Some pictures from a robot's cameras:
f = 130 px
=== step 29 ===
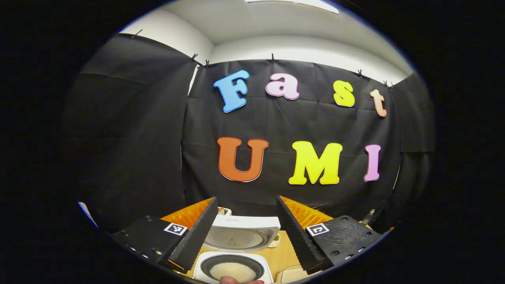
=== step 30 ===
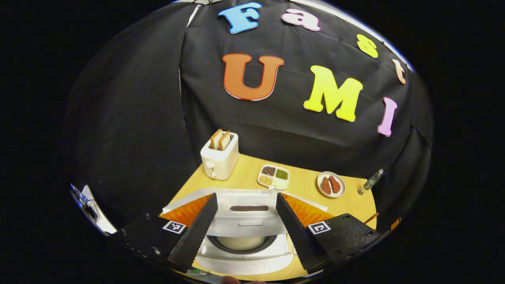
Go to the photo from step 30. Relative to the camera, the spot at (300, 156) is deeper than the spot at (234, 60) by 24.0cm.
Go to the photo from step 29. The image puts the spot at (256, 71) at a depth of 74.6cm.
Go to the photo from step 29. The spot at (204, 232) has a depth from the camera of 8.5cm.
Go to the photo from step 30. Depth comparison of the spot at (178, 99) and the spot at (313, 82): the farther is the spot at (178, 99).
